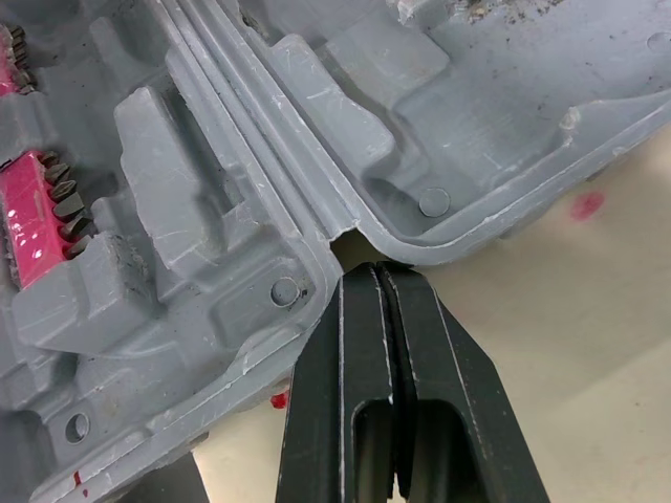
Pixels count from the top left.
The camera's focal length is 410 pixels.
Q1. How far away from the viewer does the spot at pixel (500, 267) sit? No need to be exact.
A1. 11 cm

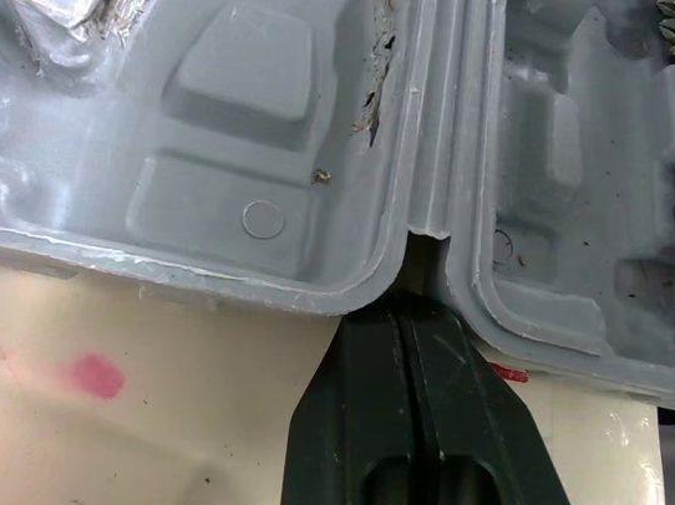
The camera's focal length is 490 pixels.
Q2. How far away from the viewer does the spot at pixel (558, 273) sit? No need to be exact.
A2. 11 cm

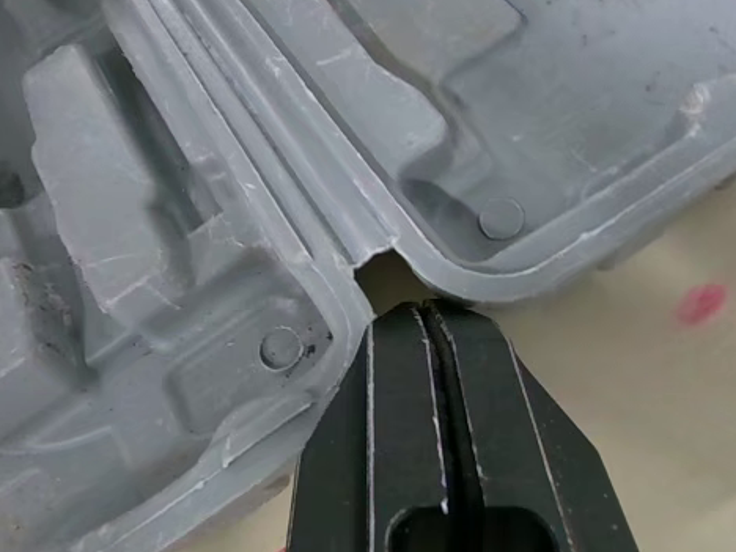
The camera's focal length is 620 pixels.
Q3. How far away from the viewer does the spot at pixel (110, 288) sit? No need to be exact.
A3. 11 cm

